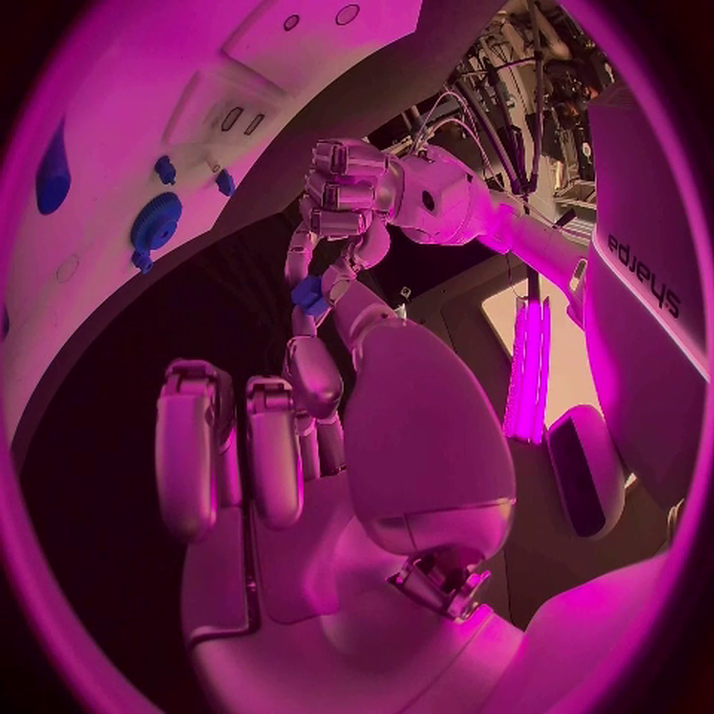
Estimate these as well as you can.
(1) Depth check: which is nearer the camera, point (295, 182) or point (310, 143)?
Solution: From the camera's viewpoint, the closer of point (295, 182) and point (310, 143) is point (310, 143).
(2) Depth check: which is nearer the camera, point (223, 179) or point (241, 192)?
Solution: From the camera's viewpoint, the closer of point (223, 179) and point (241, 192) is point (223, 179).
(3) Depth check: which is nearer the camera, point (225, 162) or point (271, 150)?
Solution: From the camera's viewpoint, the closer of point (225, 162) and point (271, 150) is point (225, 162).
